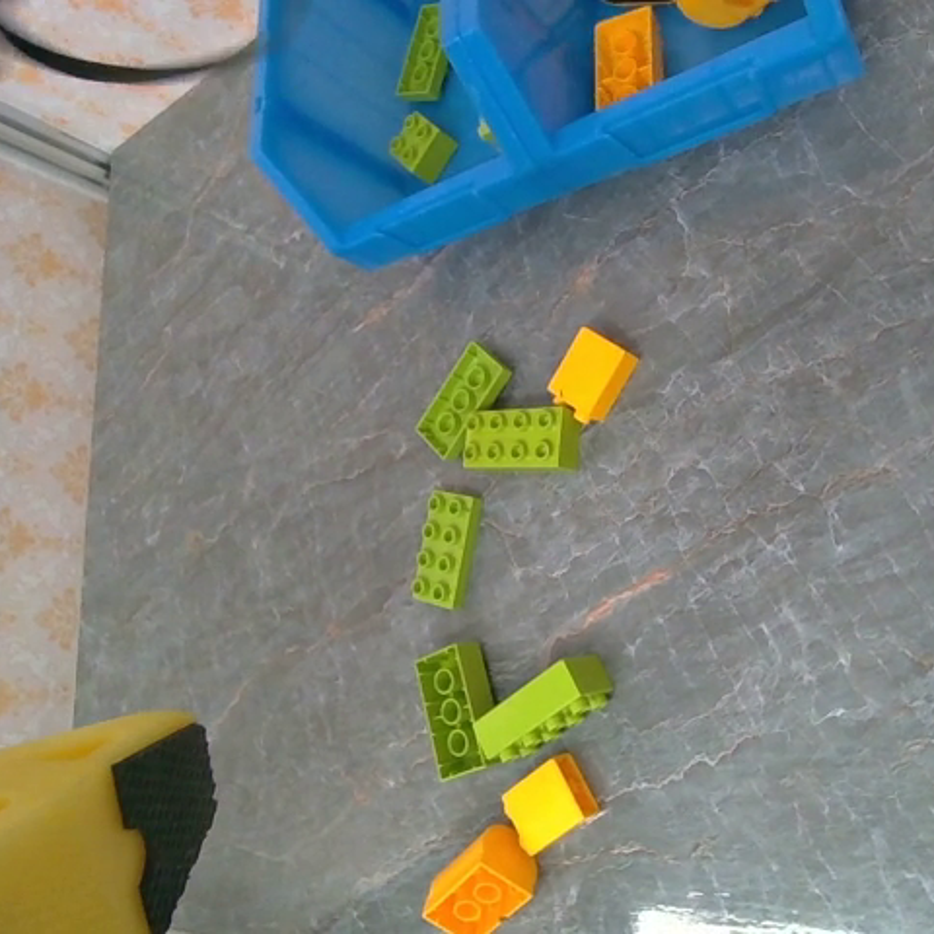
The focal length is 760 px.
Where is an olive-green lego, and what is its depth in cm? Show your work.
Position in the image: (506, 438)
Edges: (522, 409), (522, 469)
Size in pixels = 469 - 409 = 60 px
Real size ~ 3.2 cm
Depth = focal length * real size / size in pixels = 760 * 3.2 / 60 = 40.5 cm
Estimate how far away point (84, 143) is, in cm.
79.5
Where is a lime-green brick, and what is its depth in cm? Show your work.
Position in the image: (421, 146)
Edges: (409, 168), (436, 127)
Size in pixels = sqrt((436 - 409)**2 + (168 - 127)**2) = 49 px
Real size ~ 3.0 cm
Depth = focal length * real size / size in pixels = 760 * 3.0 / 49 = 46.5 cm
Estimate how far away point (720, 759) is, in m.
0.336
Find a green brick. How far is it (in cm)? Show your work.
Position in the image: (576, 685)
Edges: (481, 750), (604, 668)
Size in pixels = sqrt((604 - 481)**2 + (750 - 668)**2) = 148 px
Real size ~ 7.2 cm
Depth = focal length * real size / size in pixels = 760 * 7.2 / 148 = 37.0 cm
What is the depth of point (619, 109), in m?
0.353
